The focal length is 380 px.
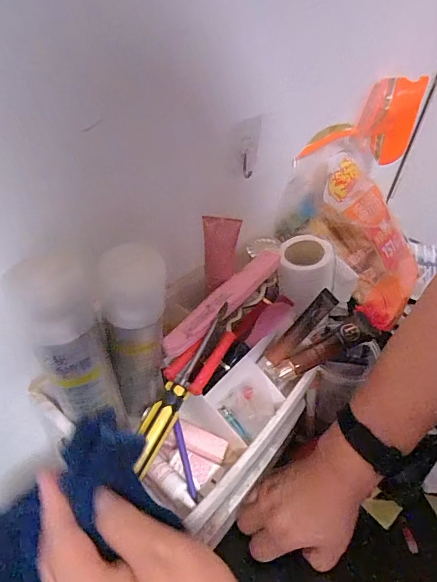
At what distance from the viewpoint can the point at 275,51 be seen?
1.178 feet

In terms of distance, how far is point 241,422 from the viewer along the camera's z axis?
1.182 feet

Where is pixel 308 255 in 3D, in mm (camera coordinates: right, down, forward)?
(112, -44, 472)

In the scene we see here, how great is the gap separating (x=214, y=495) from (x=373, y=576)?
10.18 inches

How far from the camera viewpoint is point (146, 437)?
0.30m

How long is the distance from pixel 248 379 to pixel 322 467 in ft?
0.37

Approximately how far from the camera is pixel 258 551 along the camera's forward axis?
38.2 cm

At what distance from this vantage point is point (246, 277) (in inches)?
15.90

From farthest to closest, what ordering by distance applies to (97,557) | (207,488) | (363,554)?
(363,554) > (207,488) > (97,557)

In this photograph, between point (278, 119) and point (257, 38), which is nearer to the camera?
point (257, 38)

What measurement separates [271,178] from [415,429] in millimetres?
334

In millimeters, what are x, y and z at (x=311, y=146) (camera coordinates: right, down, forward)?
(128, -197, 523)

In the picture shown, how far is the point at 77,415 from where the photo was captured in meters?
0.29

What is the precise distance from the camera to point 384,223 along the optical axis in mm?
567

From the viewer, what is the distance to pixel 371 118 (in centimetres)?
61.6

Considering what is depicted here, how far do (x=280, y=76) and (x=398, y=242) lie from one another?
30.7cm

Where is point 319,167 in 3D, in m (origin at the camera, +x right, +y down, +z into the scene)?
(0.148, -0.181, 0.559)

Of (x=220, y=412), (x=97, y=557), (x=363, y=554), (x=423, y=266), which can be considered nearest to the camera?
(x=97, y=557)

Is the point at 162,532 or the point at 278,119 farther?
the point at 278,119

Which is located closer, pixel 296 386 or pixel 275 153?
pixel 296 386

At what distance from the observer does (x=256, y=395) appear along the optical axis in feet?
1.22

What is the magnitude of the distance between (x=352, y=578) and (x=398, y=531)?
0.07 metres

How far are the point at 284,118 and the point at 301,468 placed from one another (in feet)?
1.27
